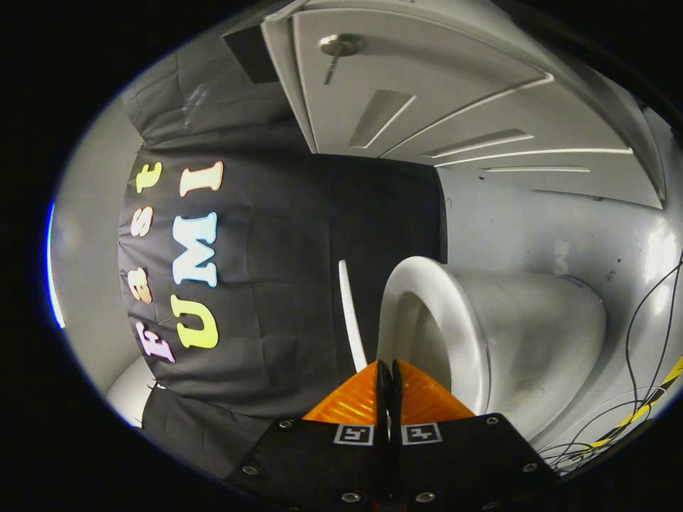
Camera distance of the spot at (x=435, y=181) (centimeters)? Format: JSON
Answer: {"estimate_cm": 102.4}
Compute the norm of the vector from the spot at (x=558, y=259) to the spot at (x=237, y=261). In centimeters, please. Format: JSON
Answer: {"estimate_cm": 113.3}
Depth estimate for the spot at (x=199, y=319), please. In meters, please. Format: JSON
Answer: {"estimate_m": 0.977}
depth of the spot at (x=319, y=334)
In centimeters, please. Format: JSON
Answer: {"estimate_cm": 99.3}
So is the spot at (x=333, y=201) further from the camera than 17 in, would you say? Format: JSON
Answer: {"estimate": true}
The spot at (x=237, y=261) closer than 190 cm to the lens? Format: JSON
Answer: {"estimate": true}
